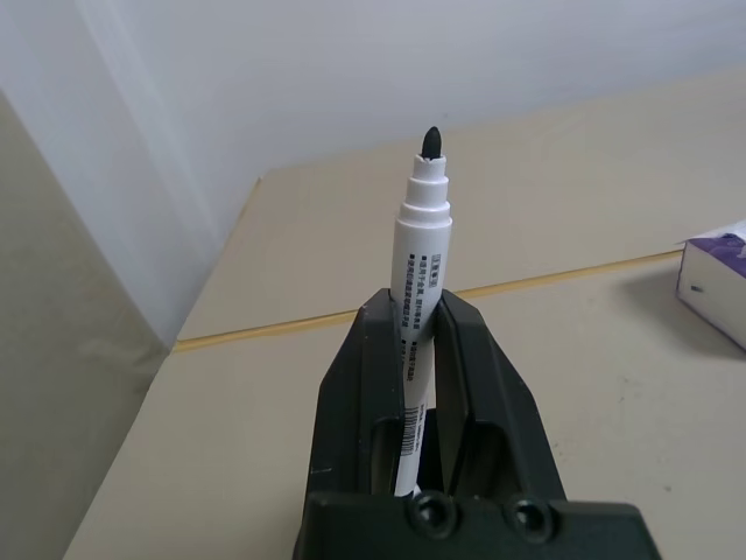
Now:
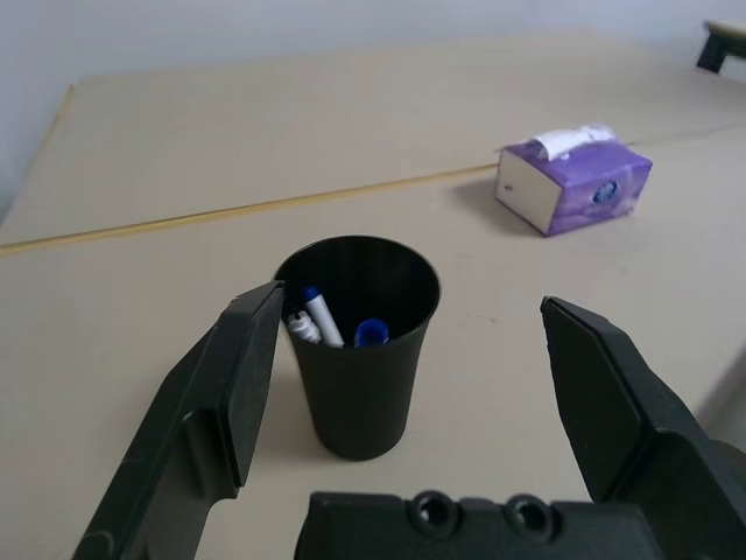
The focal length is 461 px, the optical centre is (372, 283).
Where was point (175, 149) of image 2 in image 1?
[329, 240]
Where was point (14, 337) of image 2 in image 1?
[170, 436]
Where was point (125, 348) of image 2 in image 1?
[250, 462]
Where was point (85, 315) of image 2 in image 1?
[226, 420]
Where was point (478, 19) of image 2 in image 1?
[669, 58]
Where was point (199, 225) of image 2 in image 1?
[337, 326]
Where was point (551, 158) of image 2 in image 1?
out of view
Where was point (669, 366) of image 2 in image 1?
out of view
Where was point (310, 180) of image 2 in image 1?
[452, 273]
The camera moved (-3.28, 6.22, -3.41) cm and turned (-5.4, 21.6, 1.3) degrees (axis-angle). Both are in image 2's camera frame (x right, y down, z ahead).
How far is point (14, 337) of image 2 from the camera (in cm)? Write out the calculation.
Same point in image 1: (170, 436)
Lens distortion: small
Corrected for the turn = (170, 436) rotated by (5.4, -21.6, -1.3) degrees = (-76, 433)
Shift in y = 433 - 337 = 96 px
Pixels from centre = 433 - 283 = 150 px
Depth = (focal length * move down - pixels from centre * move ahead) / shift = (461 * 6.22 - 150 * (-3.41)) / 96 = (2867.42 - (-511.5)) / 96 = 3378.92 / 96 = 35.2 cm
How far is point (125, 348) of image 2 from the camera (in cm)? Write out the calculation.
Same point in image 1: (250, 462)
Lens distortion: small
Corrected for the turn = (250, 462) rotated by (5.4, -21.6, -1.3) degrees = (46, 448)
Shift in y = 448 - 348 = 100 px
Pixels from centre = 448 - 283 = 165 px
Depth = (focal length * move down - pixels from centre * move ahead) / shift = (461 * 6.22 - 165 * (-3.41)) / 100 = (2867.42 - (-562.65)) / 100 = 3430.07 / 100 = 34.3 cm
